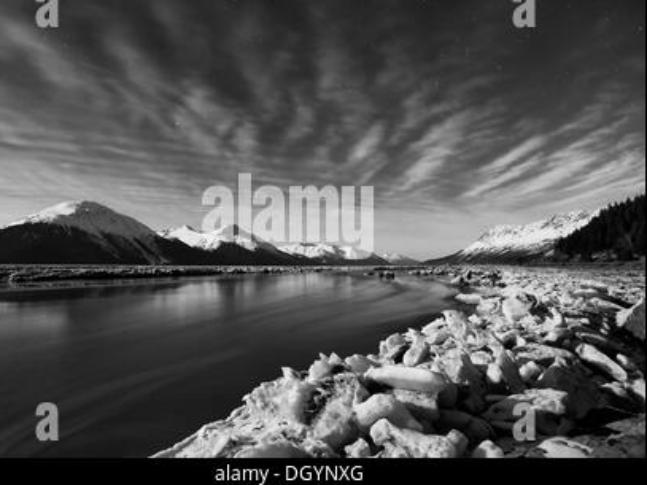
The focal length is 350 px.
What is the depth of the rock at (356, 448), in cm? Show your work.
Opposite edges: (344, 448), (371, 448)
True span ≈ 36.3 cm
Apparent span = 371 - 344 = 27 px
Depth = focal length × true span / apparent span = 350 × 36.3 / 27 = 470.6 cm
